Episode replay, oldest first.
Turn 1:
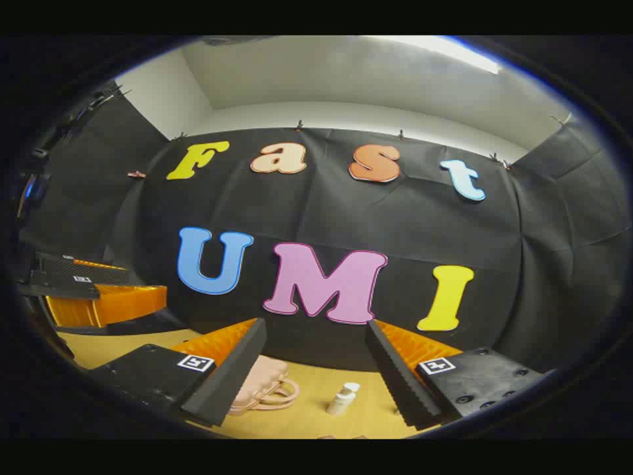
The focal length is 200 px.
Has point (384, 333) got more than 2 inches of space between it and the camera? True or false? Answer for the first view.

true

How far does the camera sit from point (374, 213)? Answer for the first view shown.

25.8 inches

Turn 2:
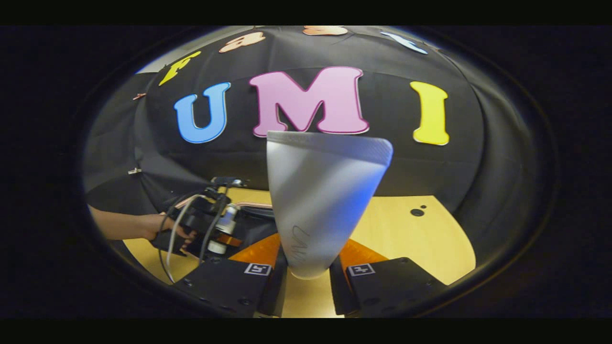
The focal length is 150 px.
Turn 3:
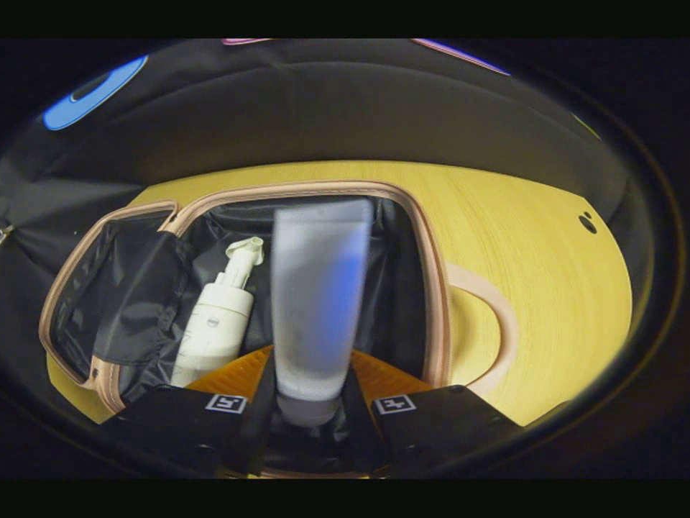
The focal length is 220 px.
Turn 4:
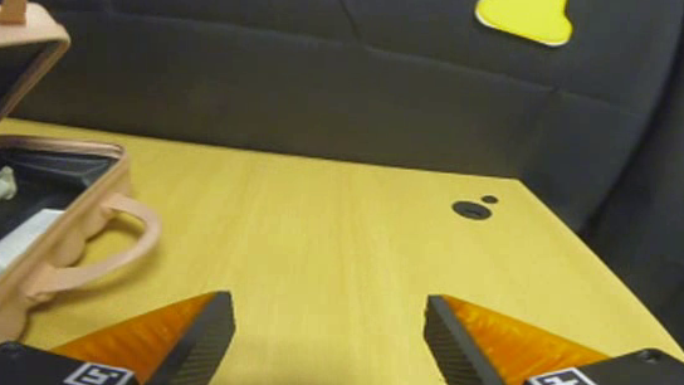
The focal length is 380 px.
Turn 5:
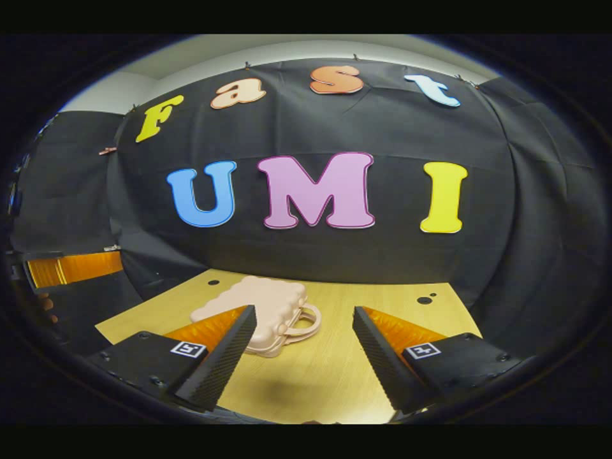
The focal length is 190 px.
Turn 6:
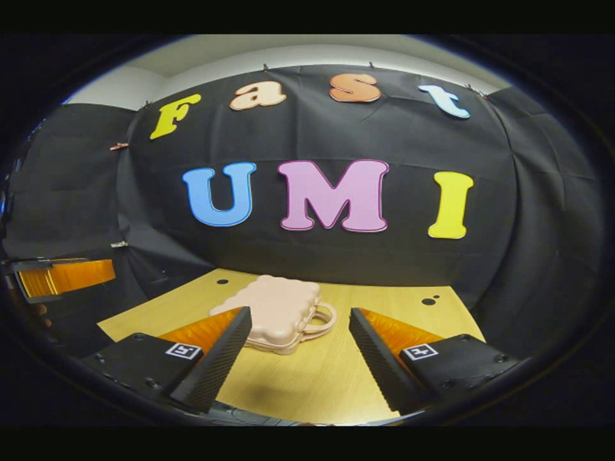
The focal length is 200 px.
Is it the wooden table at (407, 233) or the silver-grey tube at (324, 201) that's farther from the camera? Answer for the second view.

the wooden table

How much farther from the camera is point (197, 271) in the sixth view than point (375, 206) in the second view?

13.5 inches

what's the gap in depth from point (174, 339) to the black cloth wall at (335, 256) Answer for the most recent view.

25.8 inches

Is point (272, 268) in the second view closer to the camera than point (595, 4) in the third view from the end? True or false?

true

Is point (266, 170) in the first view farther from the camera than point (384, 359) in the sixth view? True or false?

true

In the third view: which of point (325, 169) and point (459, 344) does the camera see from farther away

point (325, 169)

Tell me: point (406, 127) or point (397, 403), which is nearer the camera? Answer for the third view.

point (397, 403)

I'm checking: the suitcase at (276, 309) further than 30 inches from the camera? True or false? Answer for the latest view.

false

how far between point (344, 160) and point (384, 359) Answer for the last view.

24.6 inches

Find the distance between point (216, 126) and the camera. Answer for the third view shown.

9.7 inches

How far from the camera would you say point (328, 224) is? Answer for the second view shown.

2.4 inches

